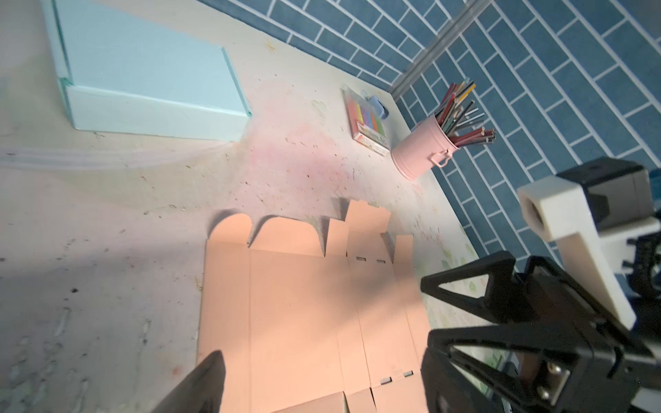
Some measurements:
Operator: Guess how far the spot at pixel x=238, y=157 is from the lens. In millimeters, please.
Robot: 290mm
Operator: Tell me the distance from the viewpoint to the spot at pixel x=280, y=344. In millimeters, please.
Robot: 227mm
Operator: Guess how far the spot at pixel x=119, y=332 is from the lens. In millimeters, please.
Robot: 165mm
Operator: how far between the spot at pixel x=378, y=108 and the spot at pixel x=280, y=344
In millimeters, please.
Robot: 554mm
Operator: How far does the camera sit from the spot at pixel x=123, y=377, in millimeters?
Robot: 157mm
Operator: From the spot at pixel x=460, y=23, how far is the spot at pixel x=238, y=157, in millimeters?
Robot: 756mm
